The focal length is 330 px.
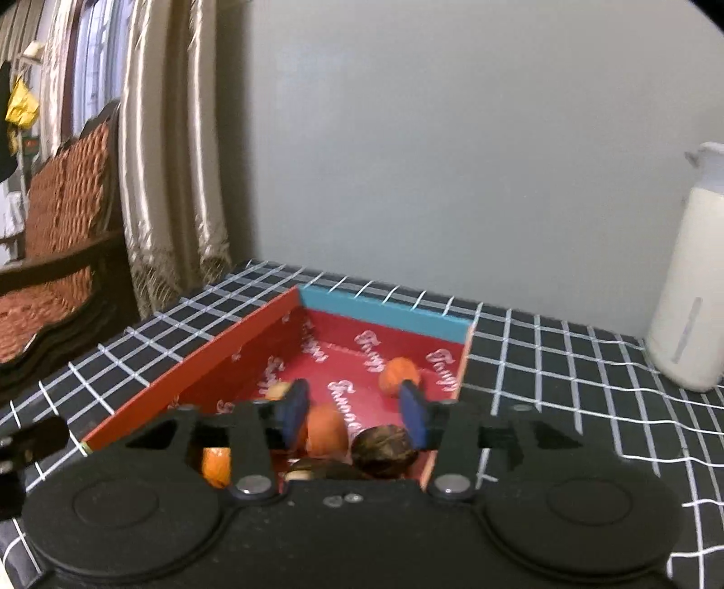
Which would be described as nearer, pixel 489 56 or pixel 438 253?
pixel 489 56

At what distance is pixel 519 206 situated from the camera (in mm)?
380

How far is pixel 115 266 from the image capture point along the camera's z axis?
59.0 cm

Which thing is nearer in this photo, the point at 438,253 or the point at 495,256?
the point at 495,256

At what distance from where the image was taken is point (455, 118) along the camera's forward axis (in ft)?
1.227

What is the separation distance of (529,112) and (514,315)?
259 mm

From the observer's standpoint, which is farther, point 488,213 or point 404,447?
point 488,213

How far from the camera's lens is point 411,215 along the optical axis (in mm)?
457

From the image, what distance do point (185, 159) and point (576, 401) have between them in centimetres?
68.9

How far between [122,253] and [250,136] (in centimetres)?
36.9

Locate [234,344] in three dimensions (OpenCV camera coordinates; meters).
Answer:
(-0.092, 0.030, 0.247)

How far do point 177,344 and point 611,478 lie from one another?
1.209 ft

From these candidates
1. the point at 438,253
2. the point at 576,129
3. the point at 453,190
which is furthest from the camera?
the point at 438,253

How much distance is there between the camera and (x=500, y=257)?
1.368 feet

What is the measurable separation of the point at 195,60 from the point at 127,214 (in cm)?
30.8

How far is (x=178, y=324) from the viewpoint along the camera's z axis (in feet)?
1.184

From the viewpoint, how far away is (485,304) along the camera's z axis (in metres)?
0.410

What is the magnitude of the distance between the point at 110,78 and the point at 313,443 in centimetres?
155.3

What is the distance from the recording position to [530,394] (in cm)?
25.7

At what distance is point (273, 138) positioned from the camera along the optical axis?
0.515 meters

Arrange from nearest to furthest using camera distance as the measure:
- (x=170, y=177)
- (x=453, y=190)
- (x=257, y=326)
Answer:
1. (x=257, y=326)
2. (x=453, y=190)
3. (x=170, y=177)

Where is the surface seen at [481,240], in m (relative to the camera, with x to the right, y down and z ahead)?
(0.170, -0.087, 0.422)

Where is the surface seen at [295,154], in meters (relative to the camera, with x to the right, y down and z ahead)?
(-0.096, -0.248, 0.508)
